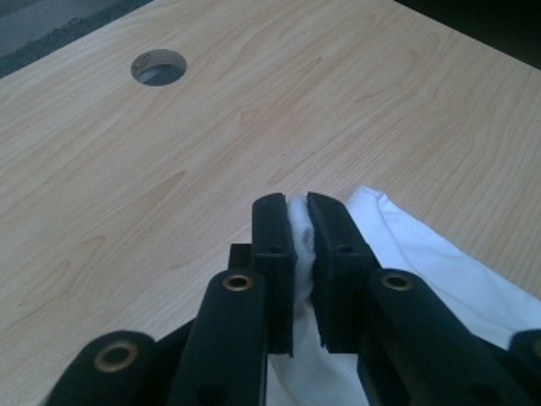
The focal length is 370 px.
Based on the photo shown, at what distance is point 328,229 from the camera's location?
0.284ft

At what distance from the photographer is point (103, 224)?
24.4 cm

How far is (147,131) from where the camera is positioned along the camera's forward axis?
0.943 feet

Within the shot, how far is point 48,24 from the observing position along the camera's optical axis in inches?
49.70

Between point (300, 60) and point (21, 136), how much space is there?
0.803ft

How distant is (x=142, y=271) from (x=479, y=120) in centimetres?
29.6

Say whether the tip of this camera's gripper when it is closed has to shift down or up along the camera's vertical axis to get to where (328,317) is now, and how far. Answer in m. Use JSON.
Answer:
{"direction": "down", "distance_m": 0.017}

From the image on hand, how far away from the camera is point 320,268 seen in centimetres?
8.6

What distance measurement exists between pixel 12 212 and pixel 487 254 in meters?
0.33

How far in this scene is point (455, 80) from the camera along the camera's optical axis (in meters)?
0.34

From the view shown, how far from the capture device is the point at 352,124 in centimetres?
30.6

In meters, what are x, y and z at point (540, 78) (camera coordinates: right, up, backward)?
(0.254, 0.117, -0.352)

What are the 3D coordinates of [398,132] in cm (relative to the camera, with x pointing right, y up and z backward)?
(10.4, 5.7, -30.4)

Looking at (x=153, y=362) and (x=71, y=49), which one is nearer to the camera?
(x=153, y=362)

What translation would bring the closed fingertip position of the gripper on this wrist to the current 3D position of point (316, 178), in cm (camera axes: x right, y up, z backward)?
(2.9, 2.6, -16.1)

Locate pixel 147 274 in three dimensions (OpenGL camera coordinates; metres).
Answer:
(-0.077, -0.045, -0.228)

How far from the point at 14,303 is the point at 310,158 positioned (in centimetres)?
21.9

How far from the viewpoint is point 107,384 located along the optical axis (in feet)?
0.17

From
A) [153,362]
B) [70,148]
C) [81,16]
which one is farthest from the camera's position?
[81,16]

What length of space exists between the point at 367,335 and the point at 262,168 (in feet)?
0.69

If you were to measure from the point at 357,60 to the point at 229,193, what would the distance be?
0.624 ft

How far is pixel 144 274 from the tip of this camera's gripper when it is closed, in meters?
0.15

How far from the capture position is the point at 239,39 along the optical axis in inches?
13.89

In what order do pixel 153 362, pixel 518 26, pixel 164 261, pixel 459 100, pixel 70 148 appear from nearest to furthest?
pixel 153 362 → pixel 164 261 → pixel 70 148 → pixel 459 100 → pixel 518 26

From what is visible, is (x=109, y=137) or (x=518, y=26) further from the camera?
(x=518, y=26)

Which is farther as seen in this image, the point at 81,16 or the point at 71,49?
the point at 81,16

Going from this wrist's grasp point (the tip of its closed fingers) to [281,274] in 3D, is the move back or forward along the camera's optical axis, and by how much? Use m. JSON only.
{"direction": "back", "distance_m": 0.036}
